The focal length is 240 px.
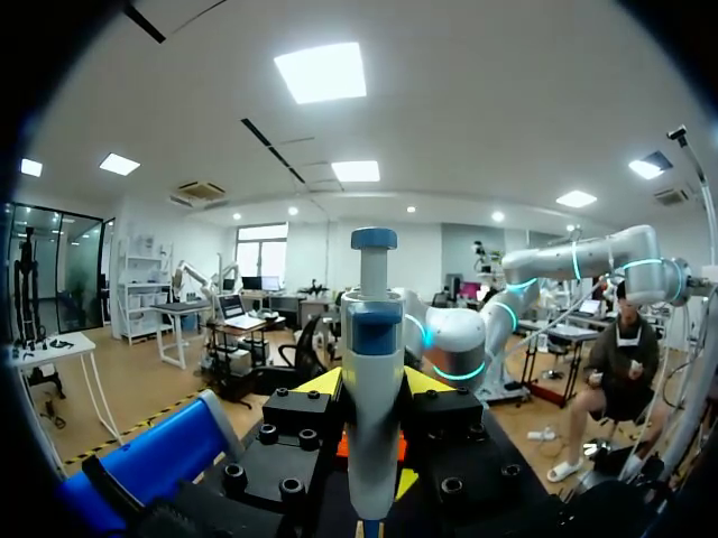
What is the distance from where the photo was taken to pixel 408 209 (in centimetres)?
446.5

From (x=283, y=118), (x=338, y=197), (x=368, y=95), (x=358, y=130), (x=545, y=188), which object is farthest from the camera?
(x=338, y=197)

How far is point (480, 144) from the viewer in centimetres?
207.0

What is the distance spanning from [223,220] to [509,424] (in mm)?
6343

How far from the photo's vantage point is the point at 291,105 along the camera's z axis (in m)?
1.557

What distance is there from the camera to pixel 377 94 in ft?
4.902

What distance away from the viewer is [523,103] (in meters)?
1.252

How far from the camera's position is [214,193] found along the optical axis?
3282mm

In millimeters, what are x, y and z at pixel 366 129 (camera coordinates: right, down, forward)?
(-47, -1504, 2032)

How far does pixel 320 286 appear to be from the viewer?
4.636m

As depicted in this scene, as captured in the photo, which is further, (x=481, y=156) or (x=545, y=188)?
(x=545, y=188)

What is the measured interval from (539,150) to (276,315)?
3328 mm

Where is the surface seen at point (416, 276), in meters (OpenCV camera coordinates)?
(1.041, -0.090, 5.361)

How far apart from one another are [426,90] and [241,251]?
575.8cm

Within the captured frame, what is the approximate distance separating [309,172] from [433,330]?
10.518 feet

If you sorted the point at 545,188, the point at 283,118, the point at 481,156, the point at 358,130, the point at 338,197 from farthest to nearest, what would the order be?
the point at 338,197, the point at 545,188, the point at 481,156, the point at 358,130, the point at 283,118

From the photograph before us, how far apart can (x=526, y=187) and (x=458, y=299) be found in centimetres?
272.9

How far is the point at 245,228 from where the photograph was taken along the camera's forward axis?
18.419 feet

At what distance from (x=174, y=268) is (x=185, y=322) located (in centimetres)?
112.4

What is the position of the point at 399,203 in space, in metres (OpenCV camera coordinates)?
(0.532, -1.413, 4.203)

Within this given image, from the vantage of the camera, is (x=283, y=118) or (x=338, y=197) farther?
(x=338, y=197)

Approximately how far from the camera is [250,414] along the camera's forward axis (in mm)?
1604

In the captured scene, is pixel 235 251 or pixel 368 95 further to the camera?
pixel 235 251
